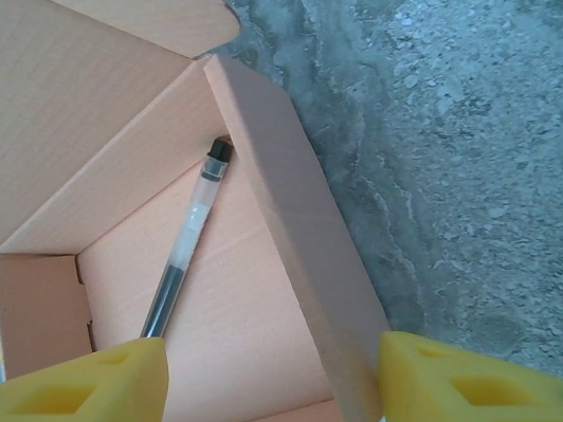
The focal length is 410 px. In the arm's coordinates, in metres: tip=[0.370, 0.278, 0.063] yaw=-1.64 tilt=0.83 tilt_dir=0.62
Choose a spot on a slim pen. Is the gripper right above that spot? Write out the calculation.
Slim pen: at (184, 252)
Spot straight below the gripper: (353, 326)
Error right in the image ≈ -0.068 m
Error up in the image ≈ 0.025 m
Image right, in the arm's axes = (cos(yaw), sin(yaw)) = (cos(-1.64), sin(-1.64)) = (-0.069, -0.998)
Image up, in the arm's axes = (-sin(yaw), cos(yaw)) = (0.998, -0.069)
Move = error right × image right + error up × image up = -0.068 × (-0.069, -0.998) + 0.025 × (0.998, -0.069) = (0.030, 0.066) m
Target = tip + move = (0.370, 0.278) + (0.030, 0.066) = (0.400, 0.344) m
Distance to move = √(0.030² + 0.066²) = 0.072 m
Lined up (within 0.02 m)? 0.072 ≥ 0.02, so no
